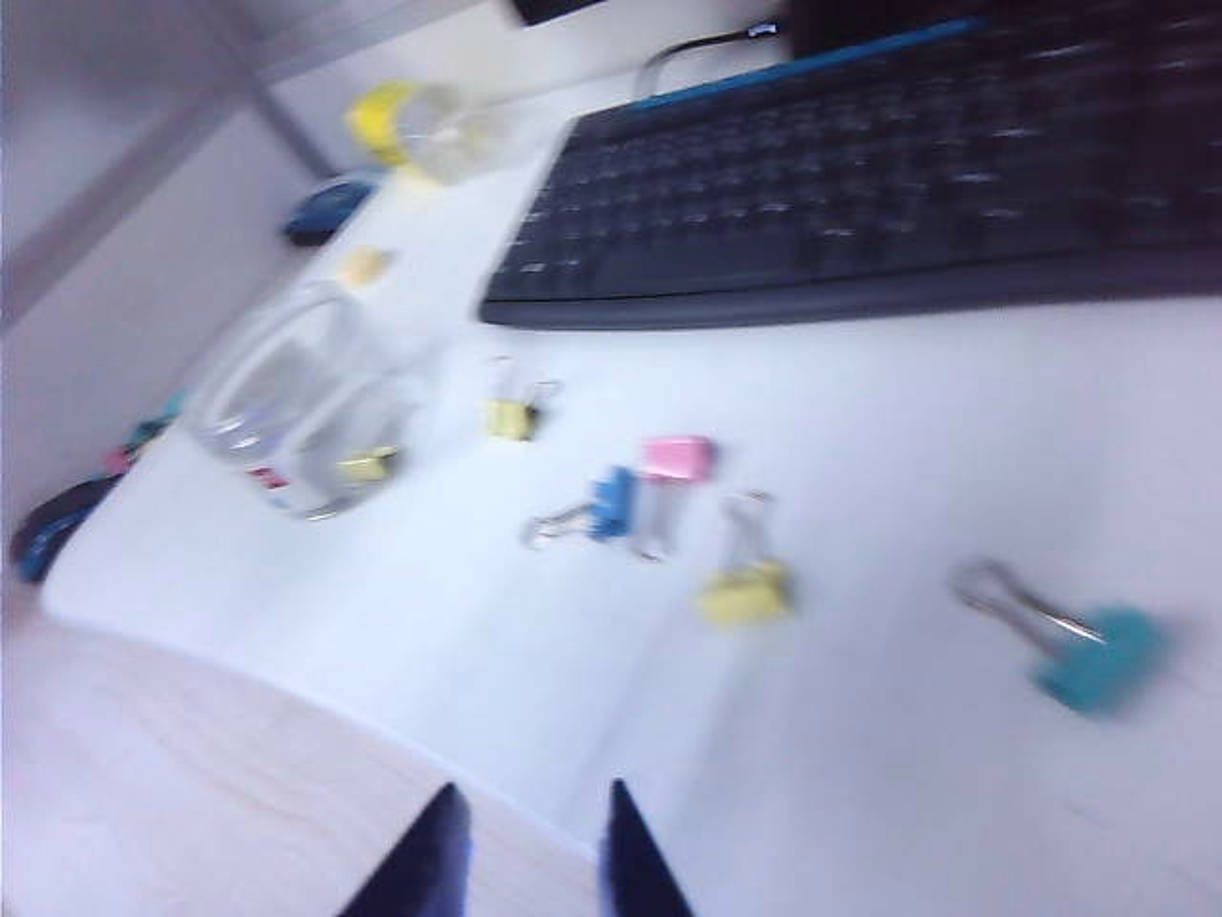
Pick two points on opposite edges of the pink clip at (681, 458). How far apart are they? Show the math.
True size ~ 2.5 cm
Edge pixels: (644, 458), (711, 458)
Apparent size = 711 - 644 = 67 px
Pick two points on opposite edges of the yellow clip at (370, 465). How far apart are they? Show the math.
True size ~ 2.5 cm
Edge pixels: (337, 465), (392, 465)
Apparent size = 392 - 337 = 55 px
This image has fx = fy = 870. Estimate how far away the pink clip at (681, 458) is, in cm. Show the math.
Depth = focal length * true size / apparent size = 870 * 2.5 / 67 = 32.5 cm
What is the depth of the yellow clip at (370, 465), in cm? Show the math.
Depth = focal length * true size / apparent size = 870 * 2.5 / 55 = 39.5 cm
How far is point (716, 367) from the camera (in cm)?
34.5
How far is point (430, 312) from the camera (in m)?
0.51
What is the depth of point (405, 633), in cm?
33.7
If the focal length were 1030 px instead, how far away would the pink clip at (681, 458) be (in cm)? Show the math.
Depth = focal length * true size / apparent size = 1030 * 2.5 / 67 = 38.4 cm
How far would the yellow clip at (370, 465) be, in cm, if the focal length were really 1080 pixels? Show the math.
Depth = focal length * true size / apparent size = 1080 * 2.5 / 55 = 49.1 cm
